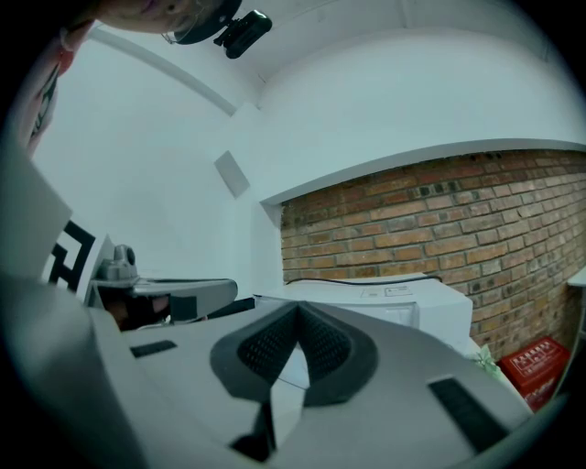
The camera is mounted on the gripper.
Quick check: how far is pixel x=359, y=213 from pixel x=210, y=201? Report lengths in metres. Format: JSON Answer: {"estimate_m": 0.720}
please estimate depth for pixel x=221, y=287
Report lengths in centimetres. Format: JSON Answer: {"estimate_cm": 11.5}
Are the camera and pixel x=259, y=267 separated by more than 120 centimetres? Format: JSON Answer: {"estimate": false}
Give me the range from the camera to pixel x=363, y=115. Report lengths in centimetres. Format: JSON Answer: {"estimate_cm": 46.1}
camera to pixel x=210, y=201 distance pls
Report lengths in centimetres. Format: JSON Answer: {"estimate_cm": 62.0}
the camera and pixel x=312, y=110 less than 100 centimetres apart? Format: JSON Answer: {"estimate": true}
